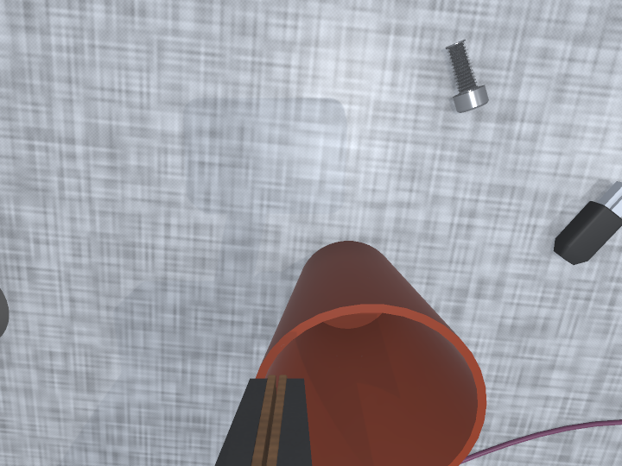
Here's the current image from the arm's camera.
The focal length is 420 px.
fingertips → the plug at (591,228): 19.8 cm.
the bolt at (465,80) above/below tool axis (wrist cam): Up 8.4 cm.
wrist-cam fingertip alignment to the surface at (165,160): Left 7.2 cm / up 4.5 cm.
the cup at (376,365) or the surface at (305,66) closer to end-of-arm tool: The cup at (376,365).
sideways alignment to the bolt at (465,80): Right 8.1 cm.
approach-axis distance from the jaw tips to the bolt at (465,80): 12.6 cm.
